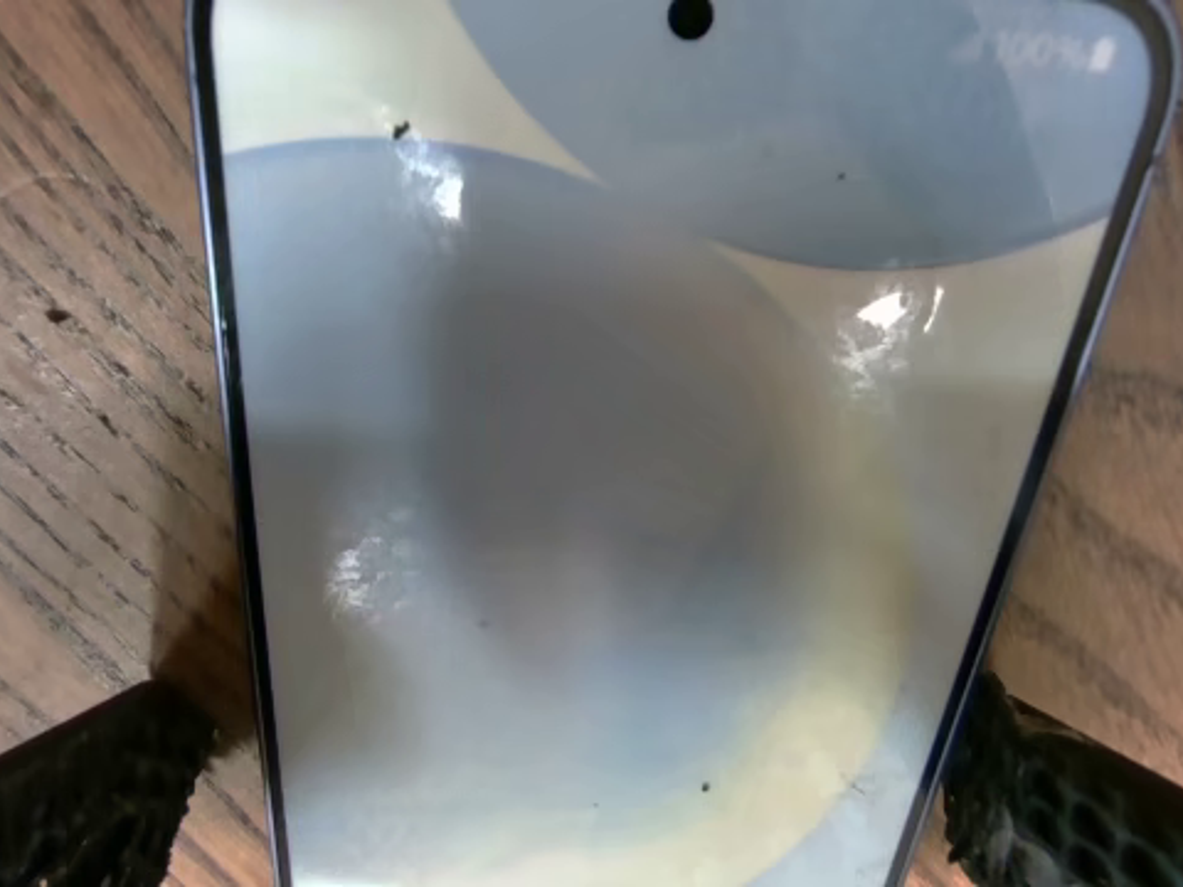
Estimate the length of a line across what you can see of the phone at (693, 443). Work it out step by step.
True size ≈ 8.5 cm
Opposite edges: (227, 443), (1051, 443)
Size in the image = 1051 - 227 = 824 px
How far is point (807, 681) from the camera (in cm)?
9.2
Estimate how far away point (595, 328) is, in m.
0.076
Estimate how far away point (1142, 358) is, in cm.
8.0
